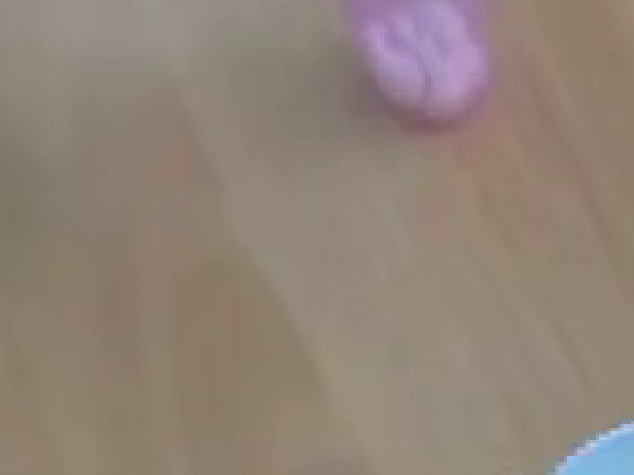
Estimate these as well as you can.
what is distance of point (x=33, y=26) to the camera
Depth: 21.7 centimeters.
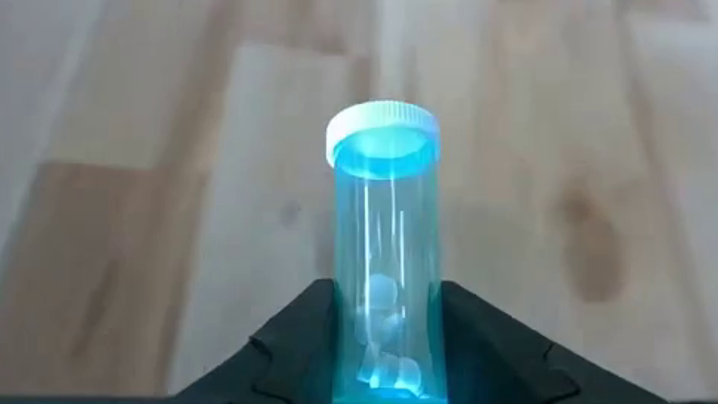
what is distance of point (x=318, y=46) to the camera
Depth: 15.6 centimeters.
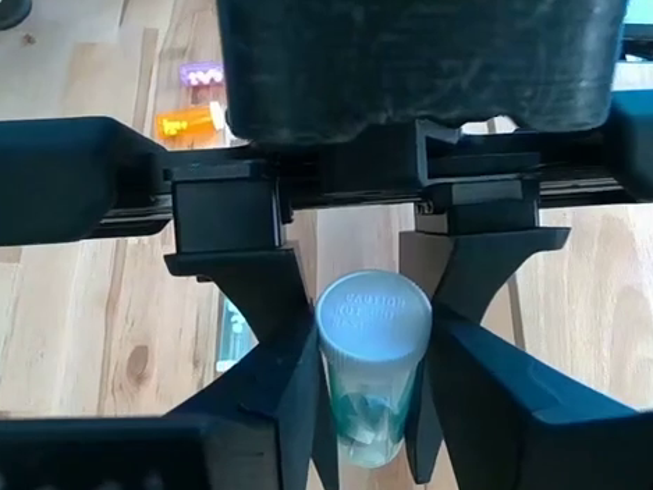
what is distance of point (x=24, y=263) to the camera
Depth: 40.7 centimeters.
